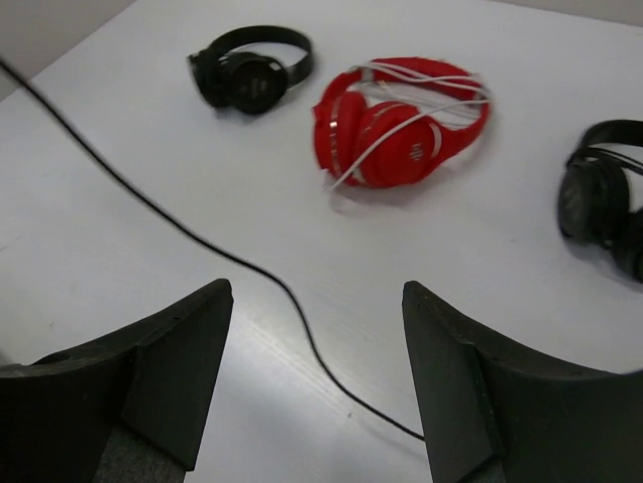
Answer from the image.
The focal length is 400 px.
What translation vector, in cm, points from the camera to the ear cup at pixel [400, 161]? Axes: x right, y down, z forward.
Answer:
(6.3, -7.0, 35.8)
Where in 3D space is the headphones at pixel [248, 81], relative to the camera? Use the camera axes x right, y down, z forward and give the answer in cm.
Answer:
(-9.5, -18.3, 45.6)
